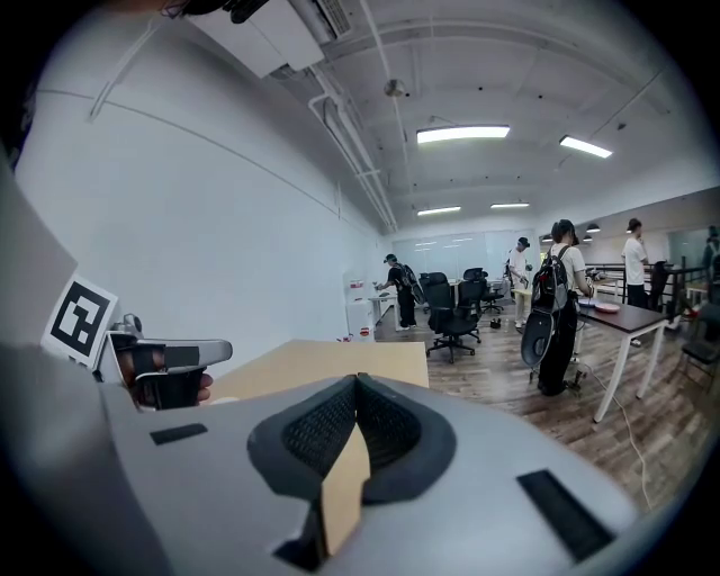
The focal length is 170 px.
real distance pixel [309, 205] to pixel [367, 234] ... 210 centimeters
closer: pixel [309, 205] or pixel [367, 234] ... Pixel [309, 205]
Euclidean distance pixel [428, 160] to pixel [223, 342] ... 430 centimeters
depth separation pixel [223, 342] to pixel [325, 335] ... 160 centimeters
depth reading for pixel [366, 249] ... 339 centimeters
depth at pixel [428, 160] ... 298 centimeters
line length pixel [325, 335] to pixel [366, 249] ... 215 centimeters
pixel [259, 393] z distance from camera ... 59 centimeters
